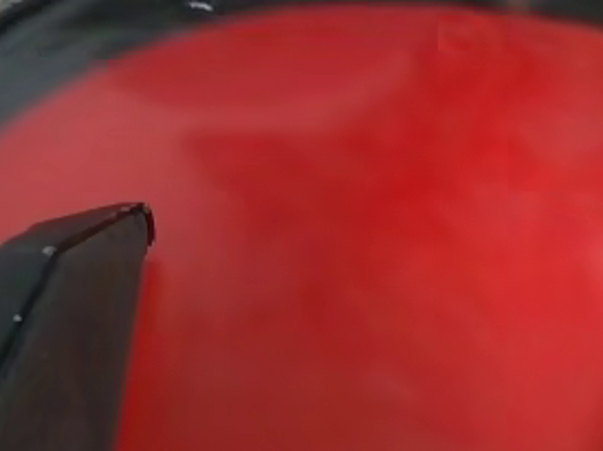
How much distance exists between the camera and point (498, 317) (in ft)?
0.356

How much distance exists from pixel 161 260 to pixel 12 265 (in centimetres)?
3.7

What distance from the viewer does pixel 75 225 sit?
0.287 ft

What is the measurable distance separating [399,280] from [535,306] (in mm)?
18

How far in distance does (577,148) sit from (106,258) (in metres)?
0.073

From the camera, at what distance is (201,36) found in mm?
145

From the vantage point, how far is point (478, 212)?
0.394ft

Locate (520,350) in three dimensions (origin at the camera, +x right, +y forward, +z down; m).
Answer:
(0.027, 0.106, 0.015)

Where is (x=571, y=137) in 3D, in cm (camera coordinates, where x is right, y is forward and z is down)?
(4.1, 12.8, -1.3)

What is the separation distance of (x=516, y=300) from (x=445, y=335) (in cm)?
1.1

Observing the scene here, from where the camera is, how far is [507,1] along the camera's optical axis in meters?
0.149

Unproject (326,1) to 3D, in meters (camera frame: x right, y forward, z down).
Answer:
(0.004, 0.148, -0.039)

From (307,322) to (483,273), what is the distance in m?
0.024

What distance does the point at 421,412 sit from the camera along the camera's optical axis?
101 mm

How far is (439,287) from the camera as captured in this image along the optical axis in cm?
11.2

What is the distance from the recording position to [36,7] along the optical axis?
0.480ft

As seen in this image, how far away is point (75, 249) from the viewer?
81 millimetres
